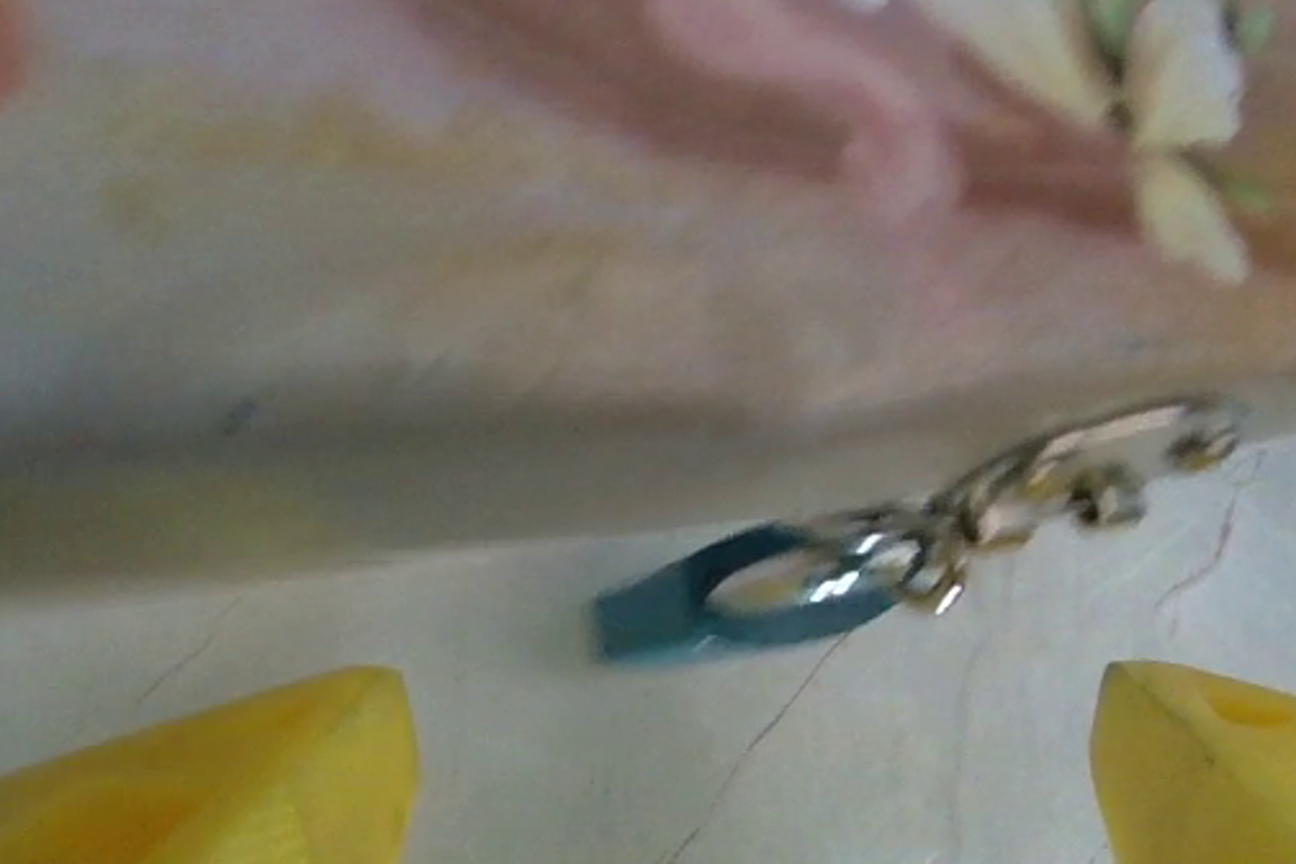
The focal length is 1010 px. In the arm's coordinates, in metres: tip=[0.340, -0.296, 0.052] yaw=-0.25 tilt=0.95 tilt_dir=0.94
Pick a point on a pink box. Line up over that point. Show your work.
Pink box: pixel (708, 101)
Going straight down, the gripper lands at: (624, 730)
Gap right in the picture: about -0.031 m, after correcting for the viewing angle (in raw pixels, the point is right of the landing spot)
Gap up in the picture: about 0.023 m
Picture right, in the arm's axes = (cos(yaw), sin(yaw)) = (cos(-0.25), sin(-0.25)) = (0.969, -0.247)
Picture up, in the arm's axes = (-sin(yaw), cos(yaw)) = (0.247, 0.969)
Move = gap right * picture right + gap up * picture up = -0.031 * (0.969, -0.247) + 0.023 * (0.247, 0.969) = (-0.024, 0.030) m
Target = tip + move = (0.340, -0.296) + (-0.024, 0.030) = (0.316, -0.266) m
Distance to move = sqrt((-0.024)^2 + 0.030^2) = 0.038 m
Already lined up (within 0.02 m)? 0.038 >= 0.02, so no
